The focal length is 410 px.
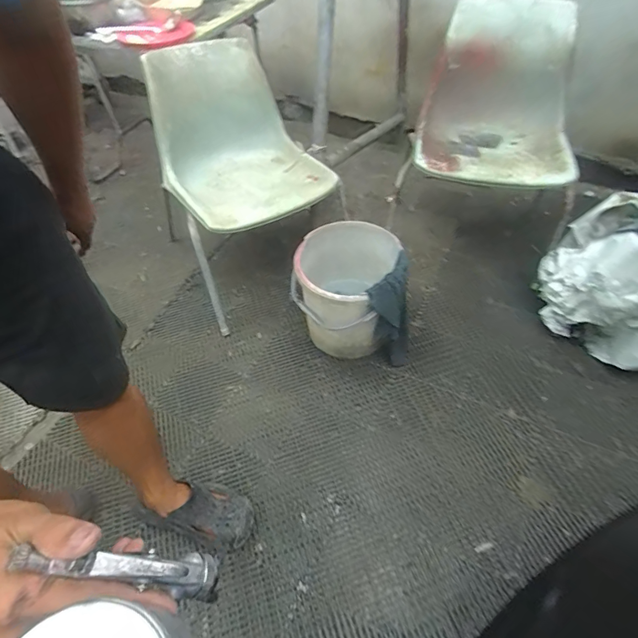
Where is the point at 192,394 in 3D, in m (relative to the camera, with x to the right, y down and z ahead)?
(-0.371, 0.220, 1.186)

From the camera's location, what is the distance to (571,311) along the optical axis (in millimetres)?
1160

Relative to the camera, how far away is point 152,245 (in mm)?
1592

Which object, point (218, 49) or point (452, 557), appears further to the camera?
point (218, 49)

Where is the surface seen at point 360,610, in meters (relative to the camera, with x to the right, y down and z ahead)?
(0.086, 0.603, 0.837)

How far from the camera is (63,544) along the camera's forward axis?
0.245 m

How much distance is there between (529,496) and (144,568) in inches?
38.23

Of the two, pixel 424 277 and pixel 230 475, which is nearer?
pixel 230 475

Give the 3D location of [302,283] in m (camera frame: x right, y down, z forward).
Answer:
(-0.042, -0.092, 1.057)

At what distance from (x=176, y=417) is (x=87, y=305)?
0.620 metres

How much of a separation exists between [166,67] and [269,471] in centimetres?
117.5

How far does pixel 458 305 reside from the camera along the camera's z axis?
4.454ft

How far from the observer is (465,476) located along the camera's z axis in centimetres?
100.0

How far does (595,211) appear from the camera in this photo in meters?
1.176

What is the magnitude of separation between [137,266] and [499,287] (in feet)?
4.236

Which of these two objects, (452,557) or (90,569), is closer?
(90,569)

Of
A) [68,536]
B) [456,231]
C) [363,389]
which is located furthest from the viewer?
[456,231]

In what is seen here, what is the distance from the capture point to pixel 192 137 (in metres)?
1.309

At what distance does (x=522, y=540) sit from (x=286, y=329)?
0.839m

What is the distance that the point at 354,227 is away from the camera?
1127mm

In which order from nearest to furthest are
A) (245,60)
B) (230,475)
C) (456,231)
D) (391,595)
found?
(391,595) → (230,475) → (245,60) → (456,231)

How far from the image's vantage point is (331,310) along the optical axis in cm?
103.6

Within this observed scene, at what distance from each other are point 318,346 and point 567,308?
72.7 cm
